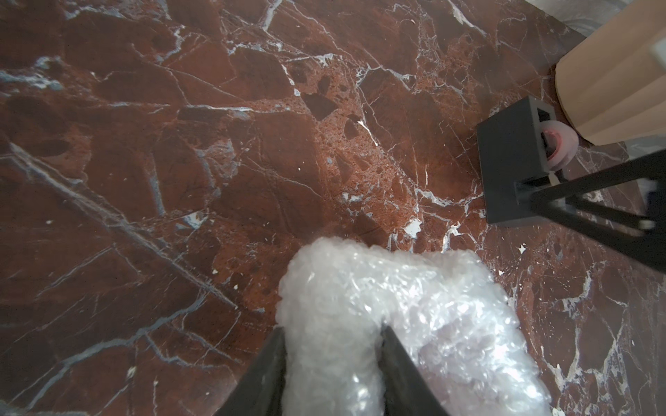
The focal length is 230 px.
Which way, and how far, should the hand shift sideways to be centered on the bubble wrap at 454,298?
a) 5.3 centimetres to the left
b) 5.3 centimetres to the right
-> b
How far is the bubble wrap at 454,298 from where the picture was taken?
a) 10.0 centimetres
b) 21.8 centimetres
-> a
